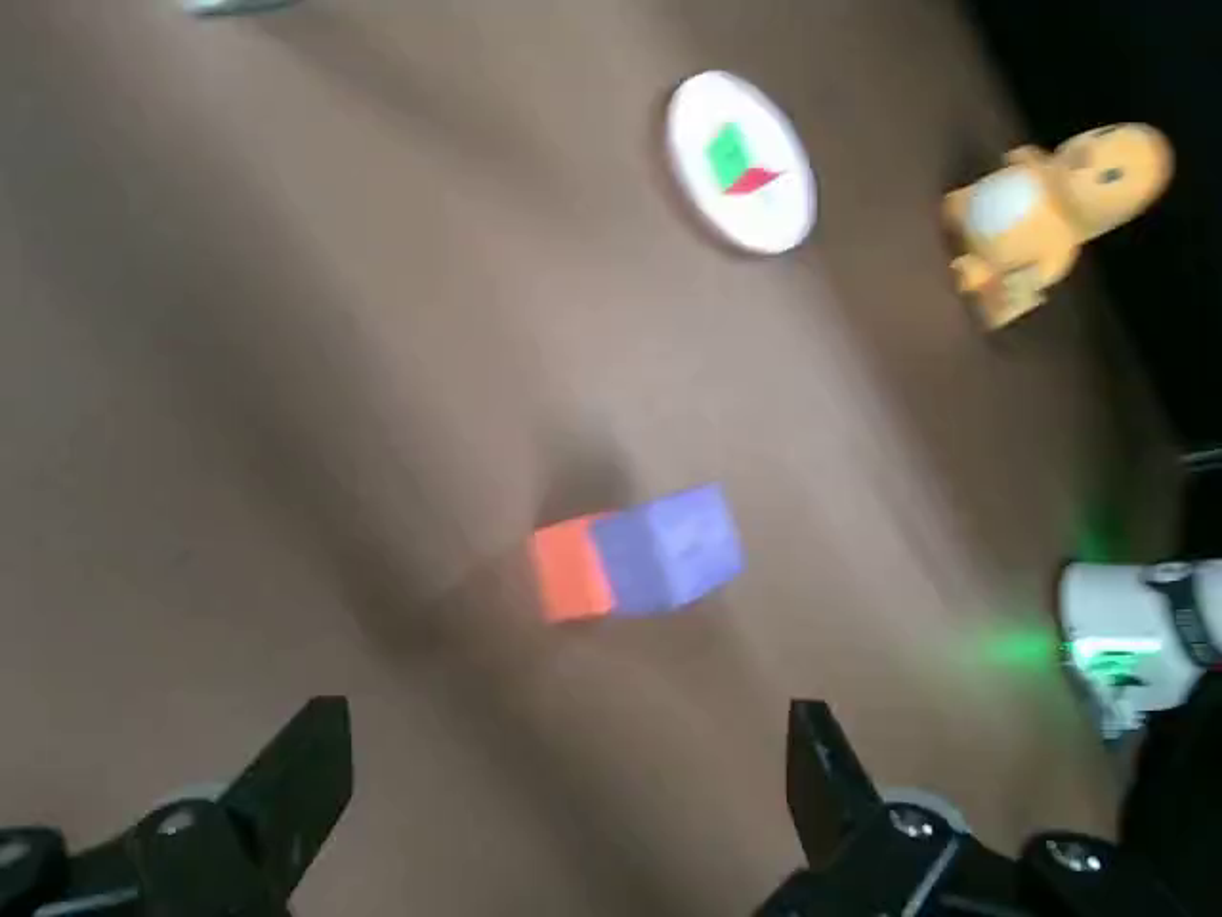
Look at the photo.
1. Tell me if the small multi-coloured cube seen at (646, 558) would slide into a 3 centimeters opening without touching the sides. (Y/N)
N
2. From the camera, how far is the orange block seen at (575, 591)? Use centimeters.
Somewhere near 47.5 centimeters.
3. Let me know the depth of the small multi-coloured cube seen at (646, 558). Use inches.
16.7 inches or so.
